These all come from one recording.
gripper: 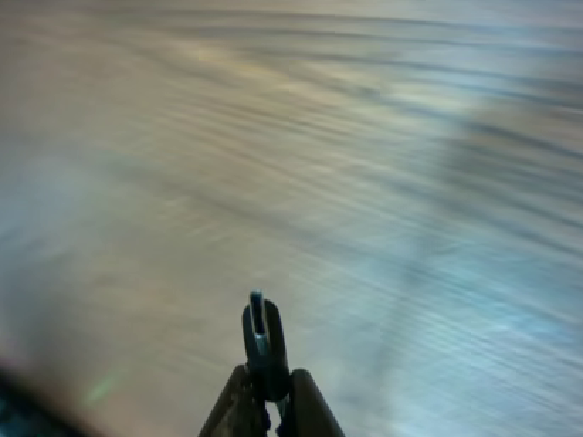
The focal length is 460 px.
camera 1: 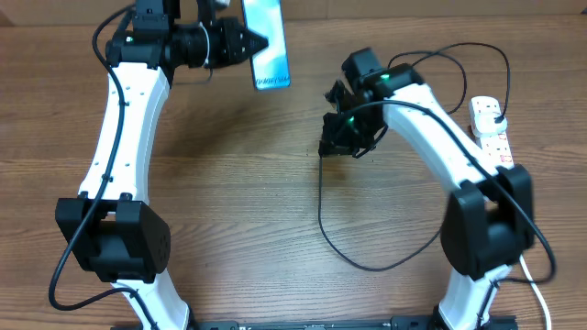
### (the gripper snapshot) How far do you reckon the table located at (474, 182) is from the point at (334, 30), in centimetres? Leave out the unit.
7.5

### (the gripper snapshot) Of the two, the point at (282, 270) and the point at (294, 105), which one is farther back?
point at (282, 270)

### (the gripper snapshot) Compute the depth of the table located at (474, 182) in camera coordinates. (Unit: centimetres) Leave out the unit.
16.6

